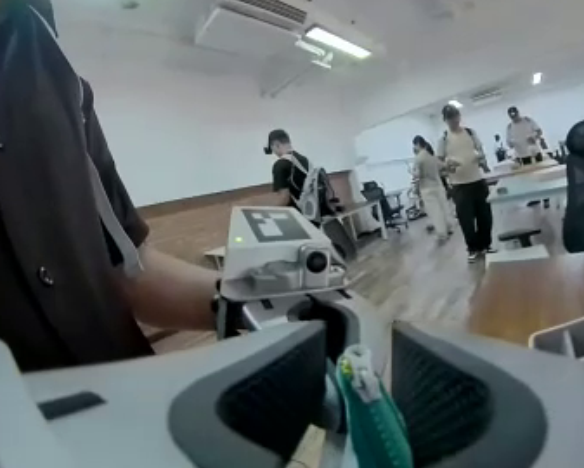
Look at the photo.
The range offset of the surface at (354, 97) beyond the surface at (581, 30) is 2.99 m.
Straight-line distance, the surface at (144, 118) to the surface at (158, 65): 0.69 m.
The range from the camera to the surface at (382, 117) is 4.11 m.
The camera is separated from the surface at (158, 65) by 2.66 m.
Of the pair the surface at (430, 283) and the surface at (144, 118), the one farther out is the surface at (144, 118).
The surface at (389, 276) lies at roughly 2.84 m from the camera.
